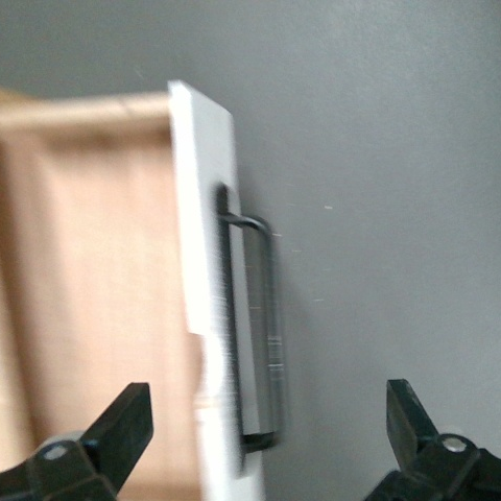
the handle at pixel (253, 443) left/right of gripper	Left.
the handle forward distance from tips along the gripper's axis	0.127 metres.
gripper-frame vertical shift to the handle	Down: 0.088 metres.
